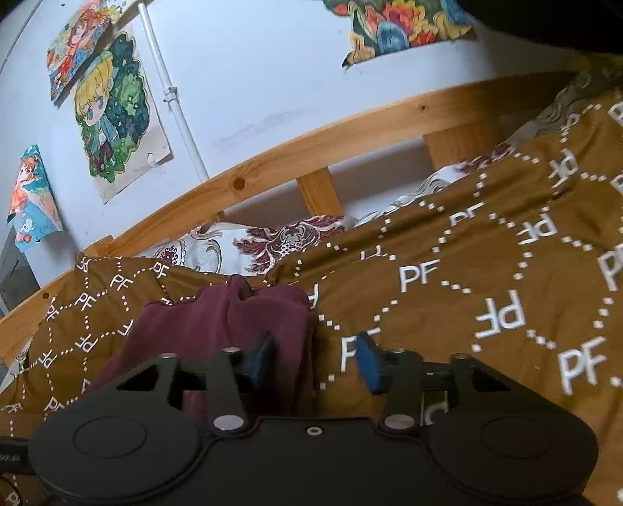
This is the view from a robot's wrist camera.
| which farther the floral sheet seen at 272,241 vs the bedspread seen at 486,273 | the floral sheet |
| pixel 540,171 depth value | 18.1 centimetres |
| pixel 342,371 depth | 19.6 centimetres |
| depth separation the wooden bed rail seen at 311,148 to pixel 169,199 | 14.9 centimetres |
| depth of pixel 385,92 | 38.3 centimetres |
